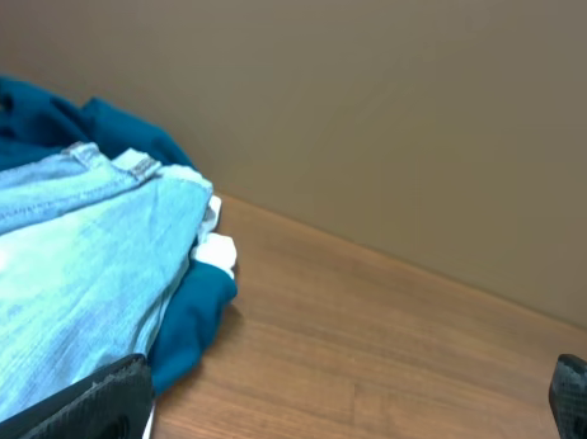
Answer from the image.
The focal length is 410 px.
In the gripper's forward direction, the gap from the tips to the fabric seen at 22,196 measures 0.285 metres.
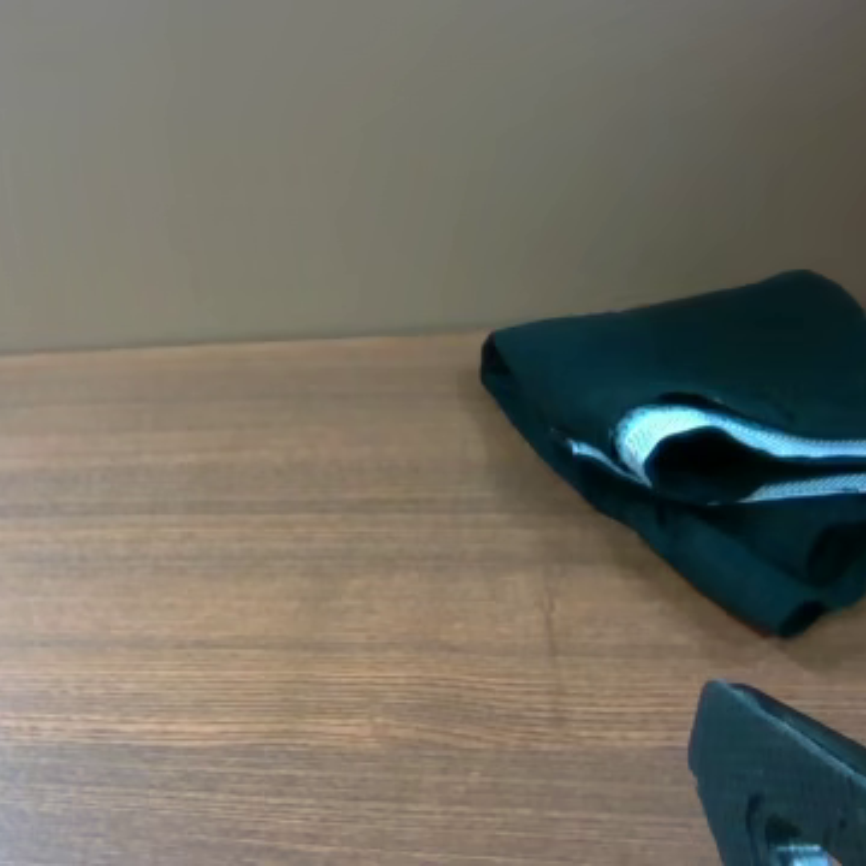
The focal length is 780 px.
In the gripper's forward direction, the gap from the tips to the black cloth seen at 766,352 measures 0.345 metres.
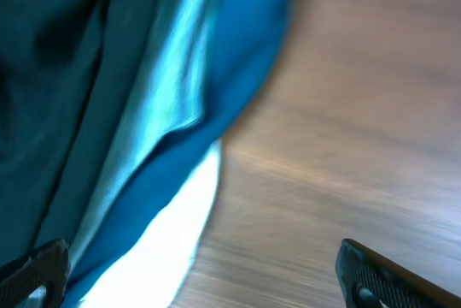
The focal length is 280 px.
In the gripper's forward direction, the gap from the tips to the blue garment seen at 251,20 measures 0.117 metres.
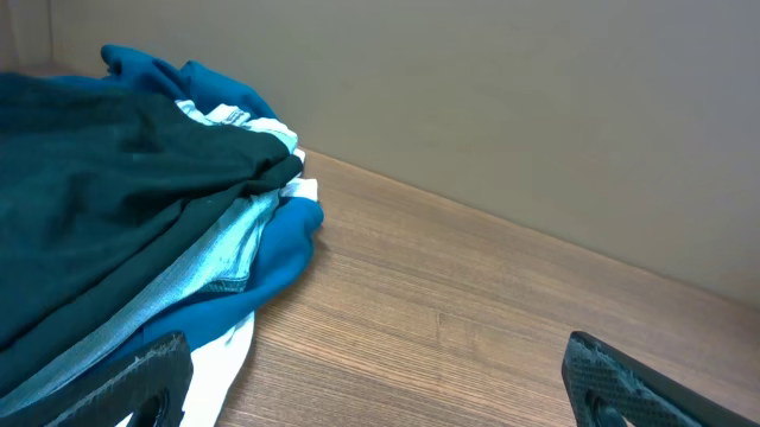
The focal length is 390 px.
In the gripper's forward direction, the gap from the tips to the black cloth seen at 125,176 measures 0.212 metres.
